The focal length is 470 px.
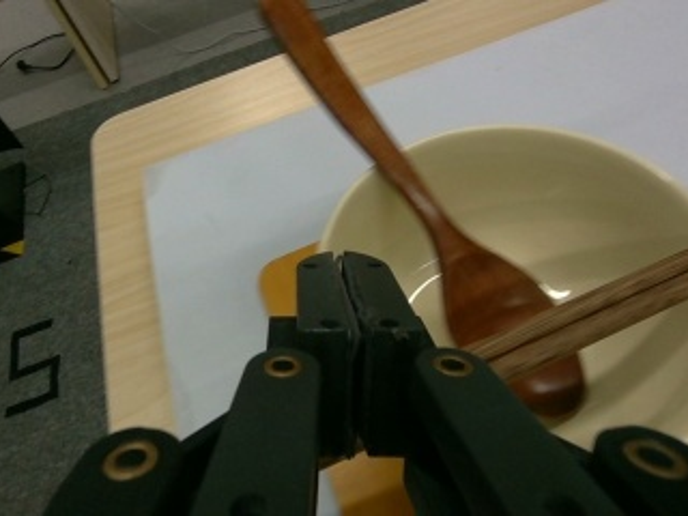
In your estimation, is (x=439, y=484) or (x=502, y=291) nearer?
(x=439, y=484)

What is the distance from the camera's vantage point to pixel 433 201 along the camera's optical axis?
0.17 metres

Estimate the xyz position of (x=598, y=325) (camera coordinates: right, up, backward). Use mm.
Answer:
(66, -18, -128)

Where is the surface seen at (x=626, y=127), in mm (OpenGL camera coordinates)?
(149, 69, -261)

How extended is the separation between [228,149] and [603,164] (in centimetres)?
20.5

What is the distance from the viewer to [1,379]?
935 millimetres

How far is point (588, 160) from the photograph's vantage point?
6.78 inches

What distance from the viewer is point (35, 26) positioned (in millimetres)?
1740

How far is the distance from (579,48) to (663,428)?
247 millimetres

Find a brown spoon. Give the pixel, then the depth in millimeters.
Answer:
(405, 181), 169 millimeters

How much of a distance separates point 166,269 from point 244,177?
0.235ft

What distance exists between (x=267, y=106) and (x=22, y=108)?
1.57m

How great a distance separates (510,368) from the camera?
0.409 ft

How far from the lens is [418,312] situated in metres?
0.20

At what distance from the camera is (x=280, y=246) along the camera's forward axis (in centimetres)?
24.5

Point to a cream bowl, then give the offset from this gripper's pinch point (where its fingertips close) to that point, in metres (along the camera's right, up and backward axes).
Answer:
[600,205], offset (0.094, 0.027, -0.063)

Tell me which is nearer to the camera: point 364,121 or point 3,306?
point 364,121

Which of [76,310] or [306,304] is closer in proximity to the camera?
[306,304]

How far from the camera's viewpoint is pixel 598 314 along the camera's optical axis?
129mm
